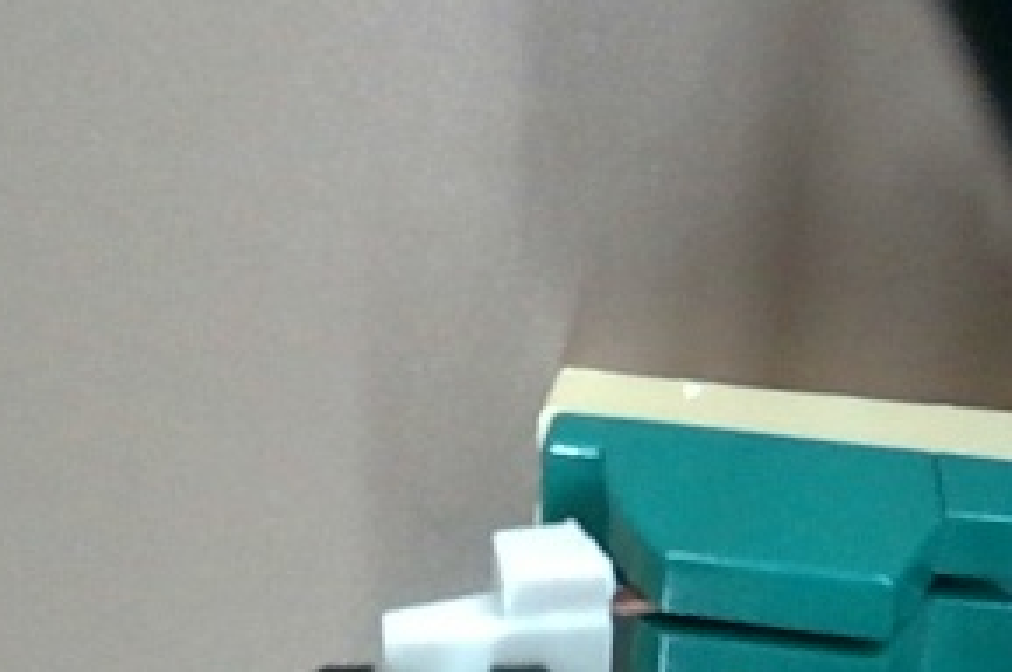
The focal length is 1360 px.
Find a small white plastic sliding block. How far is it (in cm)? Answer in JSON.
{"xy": [548, 614], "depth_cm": 16.2}
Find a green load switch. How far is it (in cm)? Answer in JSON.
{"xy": [887, 600], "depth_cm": 15.2}
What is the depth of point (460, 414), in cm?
20.3
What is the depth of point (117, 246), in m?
0.205
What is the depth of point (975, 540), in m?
0.163
